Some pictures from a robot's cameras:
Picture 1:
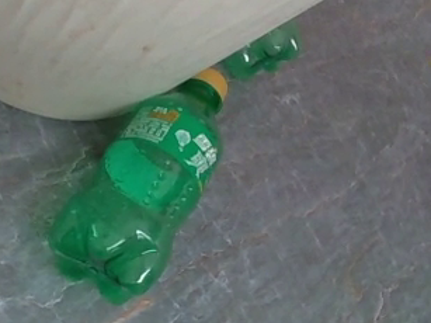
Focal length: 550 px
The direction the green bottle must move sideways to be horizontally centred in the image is right.
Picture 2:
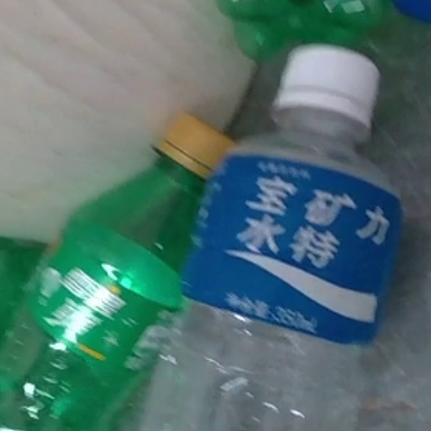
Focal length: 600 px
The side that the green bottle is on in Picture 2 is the left.
